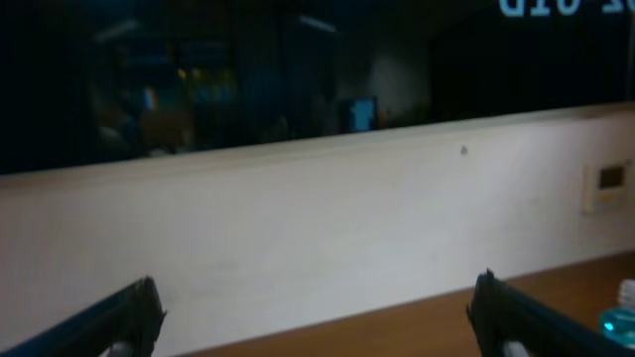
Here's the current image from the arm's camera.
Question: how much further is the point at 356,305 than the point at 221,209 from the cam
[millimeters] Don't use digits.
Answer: ninety-six millimetres

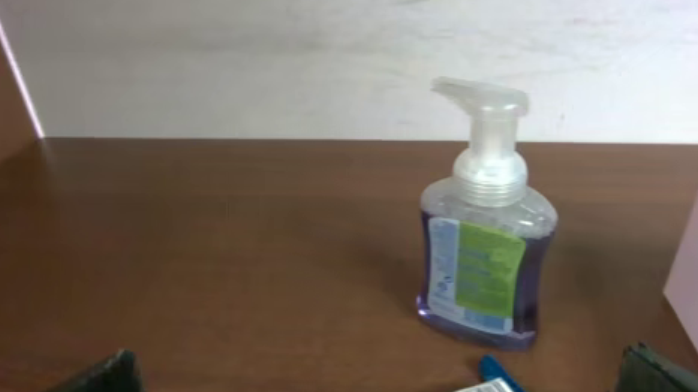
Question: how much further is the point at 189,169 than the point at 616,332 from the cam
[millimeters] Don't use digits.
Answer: two hundred seventy-eight millimetres

